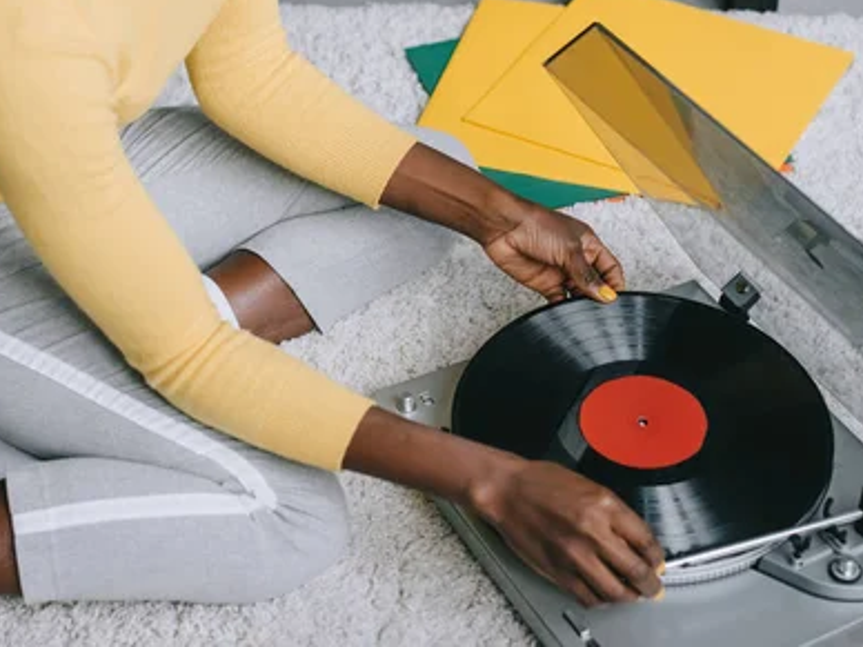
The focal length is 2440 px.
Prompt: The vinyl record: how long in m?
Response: 0.29m.

